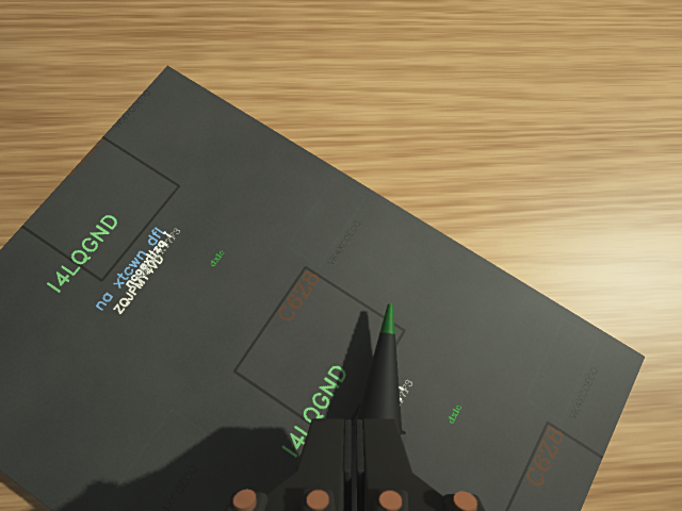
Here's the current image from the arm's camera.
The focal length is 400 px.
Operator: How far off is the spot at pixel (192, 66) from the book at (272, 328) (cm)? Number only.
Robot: 13.6
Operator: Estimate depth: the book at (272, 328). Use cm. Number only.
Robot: 14.9
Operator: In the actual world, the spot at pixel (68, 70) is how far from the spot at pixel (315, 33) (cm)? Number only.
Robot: 12.1
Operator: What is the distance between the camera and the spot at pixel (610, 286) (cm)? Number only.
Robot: 17.7
